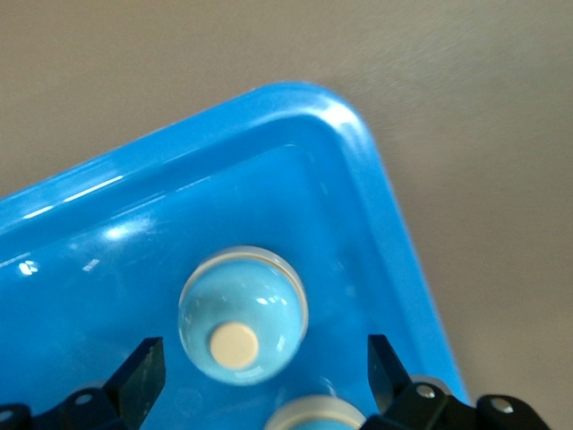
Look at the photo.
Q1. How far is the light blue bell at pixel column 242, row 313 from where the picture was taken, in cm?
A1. about 14.1 cm

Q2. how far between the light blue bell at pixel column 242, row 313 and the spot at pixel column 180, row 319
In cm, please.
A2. about 3.3 cm

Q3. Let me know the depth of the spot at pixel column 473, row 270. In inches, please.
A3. about 7.4 in

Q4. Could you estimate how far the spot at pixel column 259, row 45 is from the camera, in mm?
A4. about 168 mm

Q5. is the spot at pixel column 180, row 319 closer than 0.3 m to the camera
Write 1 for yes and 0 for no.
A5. 1

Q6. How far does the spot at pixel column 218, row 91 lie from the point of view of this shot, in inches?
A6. about 6.7 in

